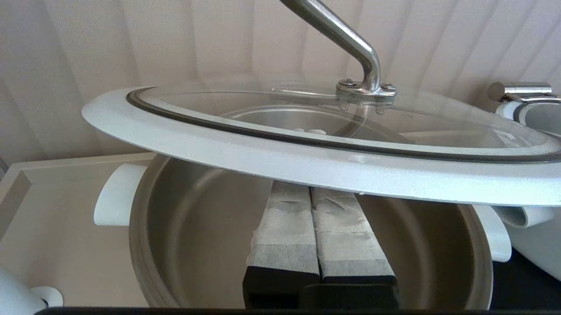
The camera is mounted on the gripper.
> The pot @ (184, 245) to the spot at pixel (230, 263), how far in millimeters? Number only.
55
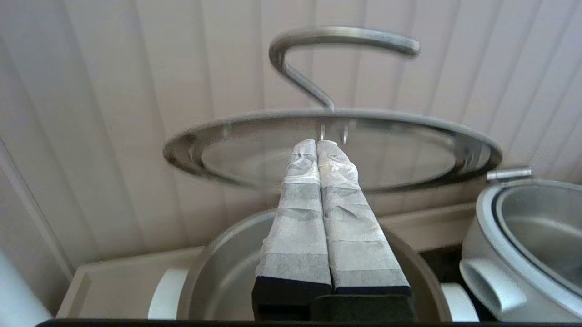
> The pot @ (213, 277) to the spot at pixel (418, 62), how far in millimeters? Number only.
443
